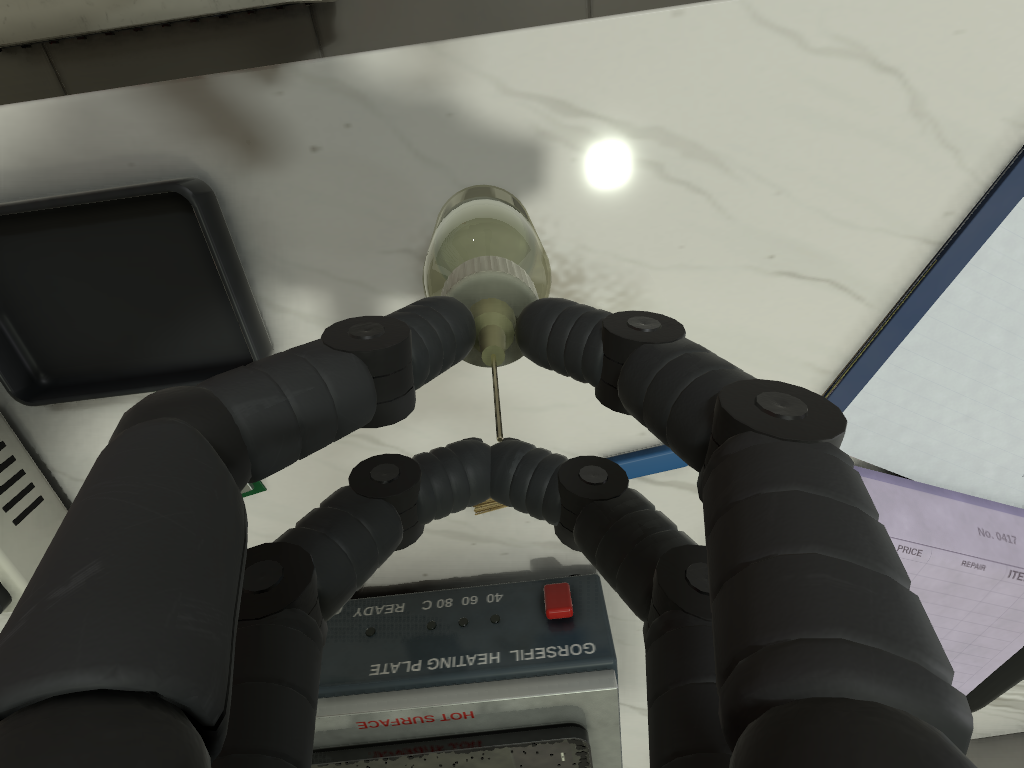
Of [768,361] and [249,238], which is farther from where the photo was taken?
[768,361]

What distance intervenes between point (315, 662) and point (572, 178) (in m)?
0.18

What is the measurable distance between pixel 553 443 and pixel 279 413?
200 millimetres

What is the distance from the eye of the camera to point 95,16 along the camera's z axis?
2.283ft

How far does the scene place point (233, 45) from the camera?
825 millimetres

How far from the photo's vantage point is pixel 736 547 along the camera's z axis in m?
0.06

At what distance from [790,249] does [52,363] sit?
12.65 inches

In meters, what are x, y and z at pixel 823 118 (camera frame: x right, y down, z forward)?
(0.116, -0.099, 0.206)

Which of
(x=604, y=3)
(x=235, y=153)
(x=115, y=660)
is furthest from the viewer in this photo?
(x=604, y=3)

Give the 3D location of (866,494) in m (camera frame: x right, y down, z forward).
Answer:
(0.043, 0.013, 0.067)

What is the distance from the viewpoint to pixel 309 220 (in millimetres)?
219

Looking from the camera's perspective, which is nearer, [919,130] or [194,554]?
[194,554]

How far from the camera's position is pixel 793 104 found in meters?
0.20

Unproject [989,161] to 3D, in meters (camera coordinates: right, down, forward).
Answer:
(0.185, -0.086, 0.214)

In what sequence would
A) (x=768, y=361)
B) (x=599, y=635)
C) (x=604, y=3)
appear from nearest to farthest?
1. (x=768, y=361)
2. (x=599, y=635)
3. (x=604, y=3)

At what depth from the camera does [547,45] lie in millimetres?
192

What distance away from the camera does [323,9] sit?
2.643 ft

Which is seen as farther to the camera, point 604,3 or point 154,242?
point 604,3

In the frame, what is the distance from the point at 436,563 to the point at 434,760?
9.3 cm

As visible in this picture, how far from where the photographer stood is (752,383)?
0.285ft

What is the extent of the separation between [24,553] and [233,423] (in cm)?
26.3

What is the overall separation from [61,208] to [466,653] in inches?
10.21

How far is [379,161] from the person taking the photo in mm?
209
